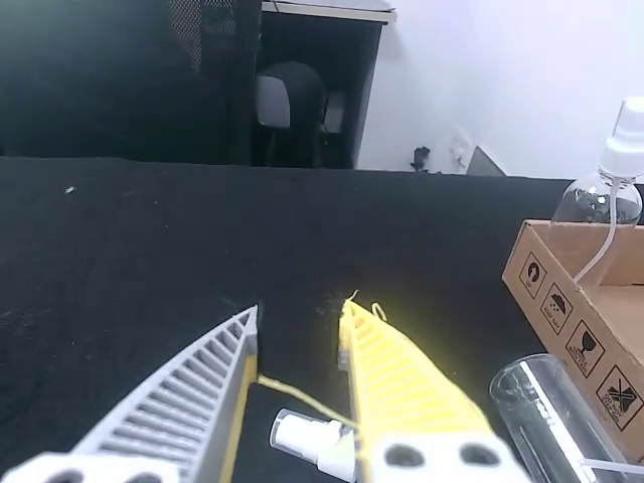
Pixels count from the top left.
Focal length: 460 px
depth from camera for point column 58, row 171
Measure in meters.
0.511 meters.
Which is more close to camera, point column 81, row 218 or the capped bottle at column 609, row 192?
The capped bottle at column 609, row 192.
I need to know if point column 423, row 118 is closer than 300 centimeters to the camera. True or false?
True.
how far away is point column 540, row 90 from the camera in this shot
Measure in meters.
1.115 meters.
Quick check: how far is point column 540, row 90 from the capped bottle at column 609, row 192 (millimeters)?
938 millimeters.
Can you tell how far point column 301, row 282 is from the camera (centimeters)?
39.0 centimeters.
